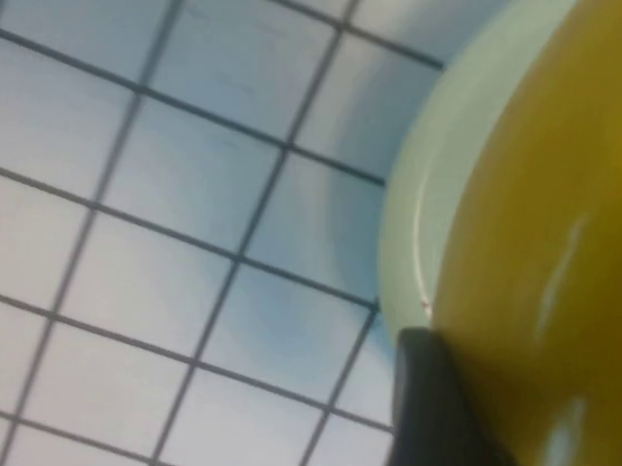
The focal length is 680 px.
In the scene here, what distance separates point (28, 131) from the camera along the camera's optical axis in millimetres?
214

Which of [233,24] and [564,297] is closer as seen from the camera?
[564,297]

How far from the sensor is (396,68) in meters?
0.214

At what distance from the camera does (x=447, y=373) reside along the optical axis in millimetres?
93

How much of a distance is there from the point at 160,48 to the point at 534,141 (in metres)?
0.145

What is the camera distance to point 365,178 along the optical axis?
220 mm

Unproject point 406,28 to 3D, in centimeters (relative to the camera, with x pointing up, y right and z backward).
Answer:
(6.2, 2.9, -21.2)

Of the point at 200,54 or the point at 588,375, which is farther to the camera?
the point at 200,54

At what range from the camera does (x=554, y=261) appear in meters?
0.091

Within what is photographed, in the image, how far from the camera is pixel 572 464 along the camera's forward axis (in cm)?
9.3

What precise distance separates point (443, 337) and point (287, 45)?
13.2cm

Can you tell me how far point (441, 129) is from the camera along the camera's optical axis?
0.712 feet

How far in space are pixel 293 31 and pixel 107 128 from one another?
0.215ft

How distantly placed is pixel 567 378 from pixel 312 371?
149 mm

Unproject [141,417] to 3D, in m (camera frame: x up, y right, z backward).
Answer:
(-0.064, -0.059, -0.233)

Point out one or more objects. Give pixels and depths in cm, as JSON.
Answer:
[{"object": "held banana", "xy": [540, 195], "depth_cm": 9.3}]

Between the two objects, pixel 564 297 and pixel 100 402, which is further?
pixel 100 402

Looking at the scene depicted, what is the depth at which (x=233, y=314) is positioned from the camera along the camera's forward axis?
228 mm
